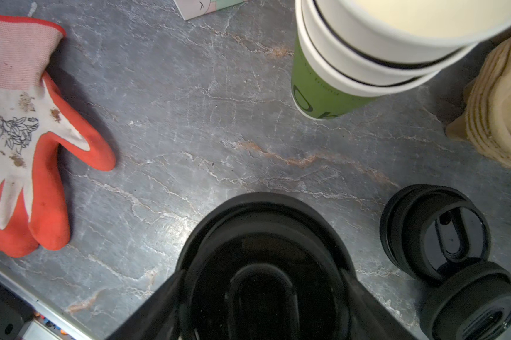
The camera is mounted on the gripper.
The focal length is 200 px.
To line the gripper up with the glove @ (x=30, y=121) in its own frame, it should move 22.3 cm left and 4.3 cm up.
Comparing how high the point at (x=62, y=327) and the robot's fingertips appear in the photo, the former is lower.
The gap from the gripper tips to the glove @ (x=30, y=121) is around 25.9 cm.
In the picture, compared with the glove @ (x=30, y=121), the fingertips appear lower.
